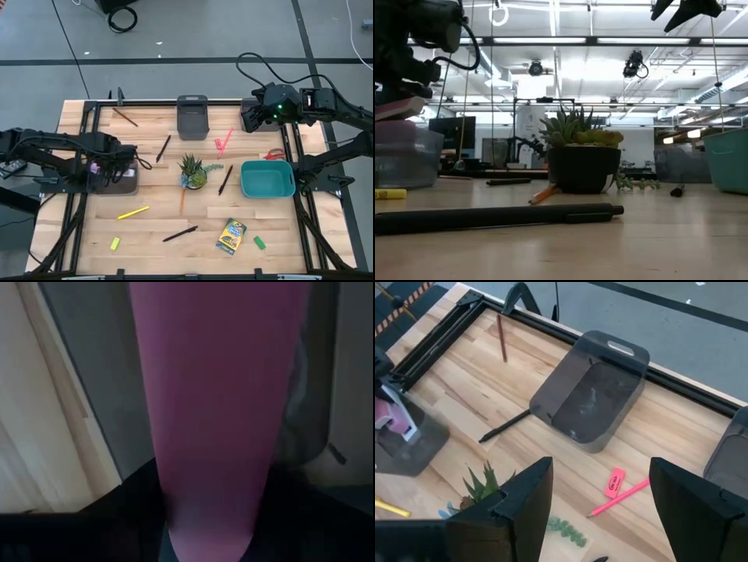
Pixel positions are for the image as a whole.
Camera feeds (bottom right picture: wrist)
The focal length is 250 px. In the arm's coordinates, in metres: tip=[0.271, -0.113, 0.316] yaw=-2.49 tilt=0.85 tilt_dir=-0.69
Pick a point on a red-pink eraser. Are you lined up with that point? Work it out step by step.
Red-pink eraser: at (615, 482)
Spot straight below the gripper: (640, 527)
Gap right in the image ≈ -0.034 m
Gap up in the image ≈ 0.070 m
Image right, in the arm's axes = (cos(yaw), sin(yaw)) = (cos(-2.49), sin(-2.49)) = (-0.795, -0.606)
Image up, in the arm's axes = (-sin(yaw), cos(yaw)) = (0.606, -0.795)
Move = gap right * image right + gap up * image up = -0.034 * (-0.795, -0.606) + 0.070 * (0.606, -0.795) = (0.069, -0.035) m
New position = tip + move = (0.271, -0.113) + (0.069, -0.035) = (0.340, -0.148) m
Distance to move = sqrt(0.069^2 + (-0.035)^2) = 0.077 m
Lined up (within 0.02 m)? 0.077 >= 0.02, so no
